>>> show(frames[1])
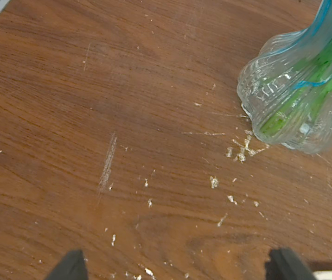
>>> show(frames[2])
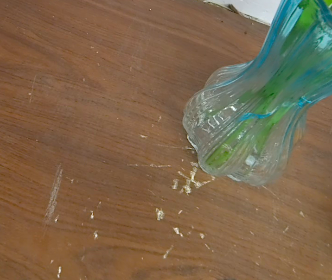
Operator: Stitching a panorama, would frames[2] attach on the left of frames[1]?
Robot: No
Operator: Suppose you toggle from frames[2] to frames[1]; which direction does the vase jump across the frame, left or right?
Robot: Right
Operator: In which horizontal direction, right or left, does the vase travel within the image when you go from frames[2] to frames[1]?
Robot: Right
